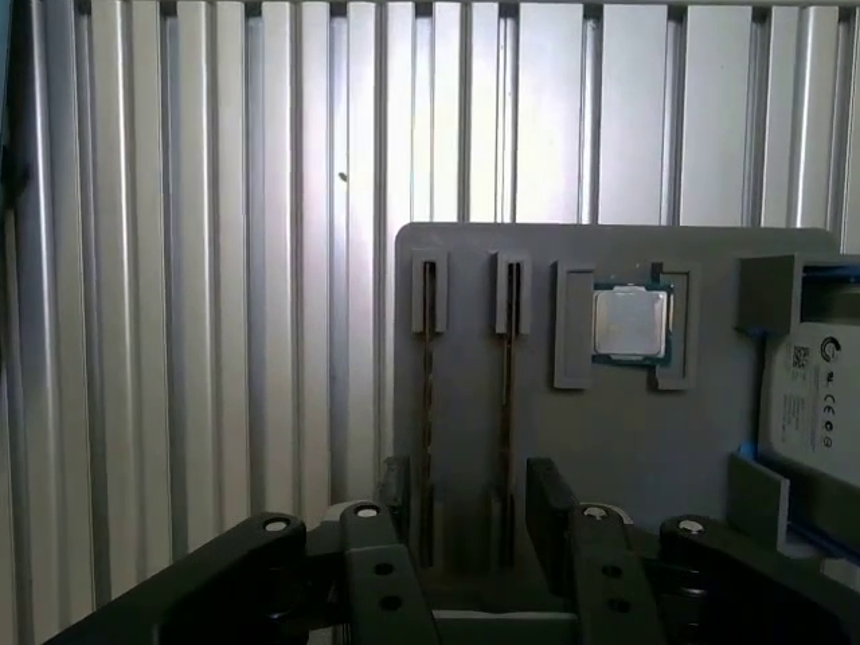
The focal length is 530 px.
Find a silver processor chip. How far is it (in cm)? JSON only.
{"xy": [629, 324], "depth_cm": 23.9}
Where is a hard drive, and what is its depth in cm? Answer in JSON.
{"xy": [813, 403], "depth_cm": 21.1}
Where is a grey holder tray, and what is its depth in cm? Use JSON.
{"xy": [618, 442], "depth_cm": 25.1}
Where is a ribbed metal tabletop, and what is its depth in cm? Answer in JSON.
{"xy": [163, 270], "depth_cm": 25.5}
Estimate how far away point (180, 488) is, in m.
0.263
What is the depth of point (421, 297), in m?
0.231
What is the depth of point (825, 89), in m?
0.246
